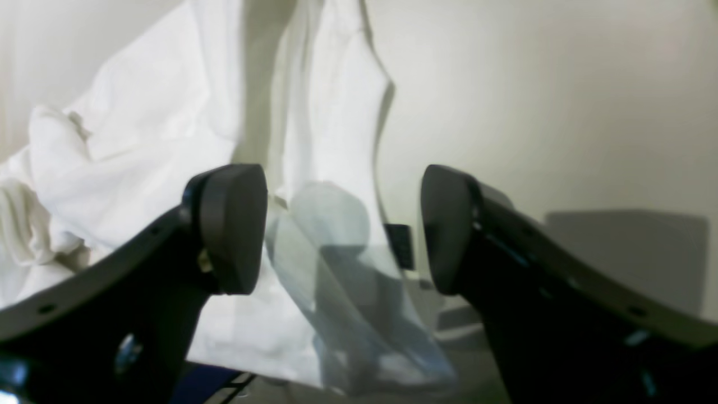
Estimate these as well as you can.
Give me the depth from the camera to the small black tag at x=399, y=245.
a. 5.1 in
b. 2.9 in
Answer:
a
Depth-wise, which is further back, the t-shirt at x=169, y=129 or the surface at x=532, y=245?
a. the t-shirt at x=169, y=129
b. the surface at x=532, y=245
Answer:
a
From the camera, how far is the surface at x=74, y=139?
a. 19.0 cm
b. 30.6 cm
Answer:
a
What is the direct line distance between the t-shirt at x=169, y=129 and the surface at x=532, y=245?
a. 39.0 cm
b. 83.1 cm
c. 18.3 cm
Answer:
c
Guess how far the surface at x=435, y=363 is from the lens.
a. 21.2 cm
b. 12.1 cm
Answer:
b
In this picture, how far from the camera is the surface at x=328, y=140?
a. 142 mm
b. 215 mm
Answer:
a
